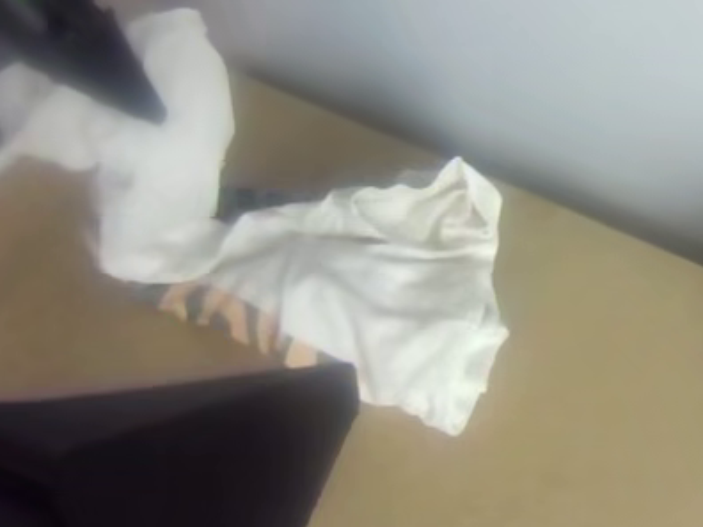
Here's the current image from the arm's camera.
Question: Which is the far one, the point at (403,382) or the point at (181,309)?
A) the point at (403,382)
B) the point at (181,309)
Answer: B

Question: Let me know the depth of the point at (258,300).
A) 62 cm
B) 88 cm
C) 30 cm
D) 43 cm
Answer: D

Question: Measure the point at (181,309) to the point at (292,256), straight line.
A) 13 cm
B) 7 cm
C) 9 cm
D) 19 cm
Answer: A

